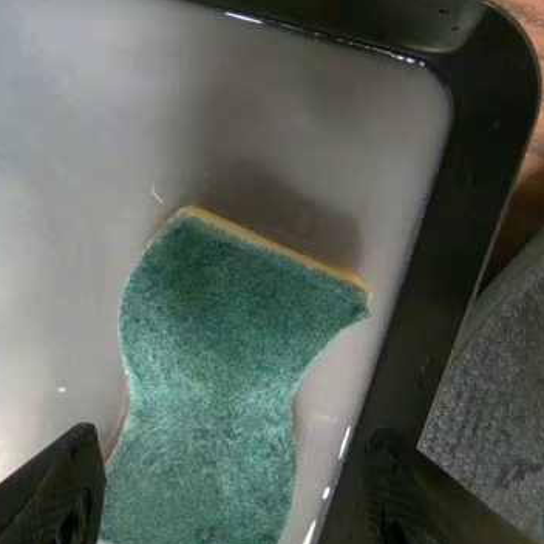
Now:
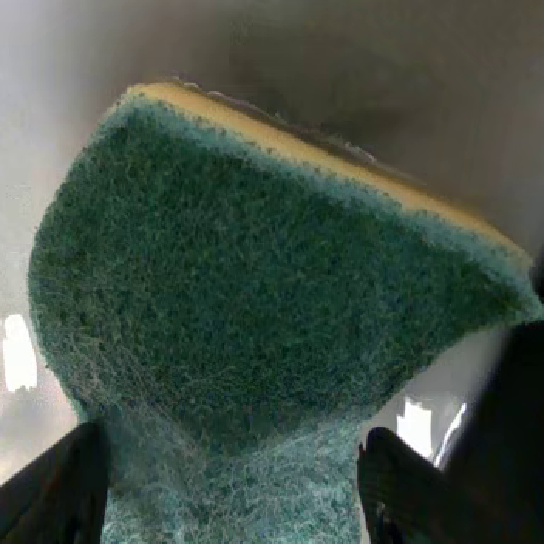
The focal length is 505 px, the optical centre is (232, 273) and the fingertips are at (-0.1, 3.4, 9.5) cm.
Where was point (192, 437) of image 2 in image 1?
[202, 385]
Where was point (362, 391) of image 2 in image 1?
[291, 362]
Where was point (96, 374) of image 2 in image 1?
[150, 355]
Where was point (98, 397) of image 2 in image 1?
[148, 370]
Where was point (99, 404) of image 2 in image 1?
[149, 374]
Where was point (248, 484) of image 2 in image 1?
[232, 418]
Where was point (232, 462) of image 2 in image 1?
[224, 400]
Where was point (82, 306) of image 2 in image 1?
[148, 315]
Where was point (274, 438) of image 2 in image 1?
[246, 387]
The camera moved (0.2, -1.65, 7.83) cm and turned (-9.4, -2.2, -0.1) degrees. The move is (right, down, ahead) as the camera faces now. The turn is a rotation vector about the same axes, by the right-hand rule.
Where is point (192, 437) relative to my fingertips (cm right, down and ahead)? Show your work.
In image 1: (202, 385)
Lens distortion: small
Corrected for the turn = (202, 385) rotated by (9.4, 2.2, 0.1) degrees = (222, 300)
Parallax in y = 300 - 437 = -137 px
Pixels from centre = 300 - 273 = 27 px
Depth = (focal length * move down - pixels from centre * move ahead) / parallax = (505 * (-1.65) - 27 * 7.83) / (-137) = (-833.25 - 211.41) / (-137) = -1044.66 / (-137) = 7.6 cm
Right of the camera = (x - centre x) * depth / focal length = (192 - 232) * 7.6 / 505 = -0.6 cm
Down from the camera = (y - centre y) * depth / focal length = (437 - 273) * 7.6 / 505 = 2.5 cm
From the fingertips = (right, down, depth) - fingertips = (-0.6, 2.5, 7.6) - (-0.1, 3.4, 9.5) = (-0.5, -0.9, -1.9) cm
Between the fingers? maybe
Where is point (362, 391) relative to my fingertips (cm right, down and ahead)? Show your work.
In image 1: (291, 362)
Lens distortion: small
Corrected for the turn = (291, 362) rotated by (9.4, 2.2, 0.1) degrees = (310, 279)
Parallax in y = 279 - 391 = -112 px
Pixels from centre = 279 - 273 = 6 px
Depth = (focal length * move down - pixels from centre * move ahead) / parallax = (505 * (-1.65) - 6 * 7.83) / (-112) = (-833.25 - 46.98) / (-112) = -880.23 / (-112) = 7.9 cm
Right of the camera = (x - centre x) * depth / focal length = (362 - 232) * 7.9 / 505 = 2.0 cm
Down from the camera = (y - centre y) * depth / focal length = (391 - 273) * 7.9 / 505 = 1.8 cm
From the fingertips = (right, down, depth) - fingertips = (2.0, 1.8, 7.9) - (-0.1, 3.4, 9.5) = (2.1, -1.6, -1.6) cm
Between the fingers? no
